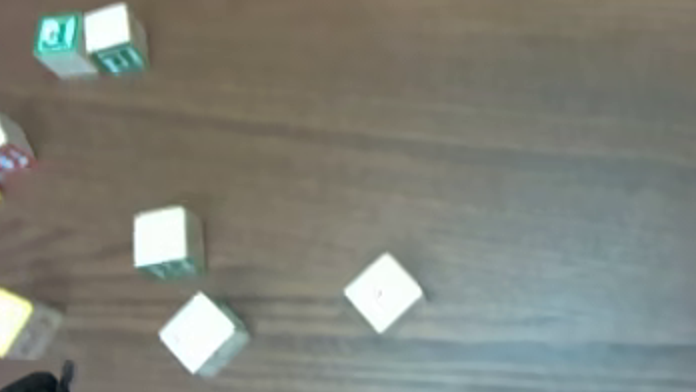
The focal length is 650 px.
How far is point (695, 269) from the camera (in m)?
0.351
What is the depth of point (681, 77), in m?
0.395
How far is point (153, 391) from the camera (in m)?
0.362
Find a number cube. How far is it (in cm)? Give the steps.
Position in the image: (113, 29)
Opposite edges: (109, 6), (120, 73)
Apparent span = sqrt((120 - 109)^2 + (73 - 6)^2) = 68 px
Real span: about 4.5 cm
Depth = focal length * real span / apparent span = 650 * 4.5 / 68 = 43.0 cm
